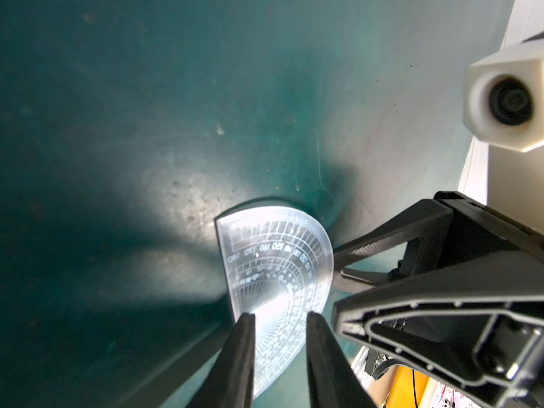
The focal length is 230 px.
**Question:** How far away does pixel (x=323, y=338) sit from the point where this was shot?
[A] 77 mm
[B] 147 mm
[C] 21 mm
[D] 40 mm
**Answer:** A

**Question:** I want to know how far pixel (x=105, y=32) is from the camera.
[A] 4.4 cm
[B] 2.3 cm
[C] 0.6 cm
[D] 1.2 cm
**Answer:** A

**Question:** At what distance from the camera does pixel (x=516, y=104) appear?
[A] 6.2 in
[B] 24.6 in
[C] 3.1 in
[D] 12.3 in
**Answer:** C

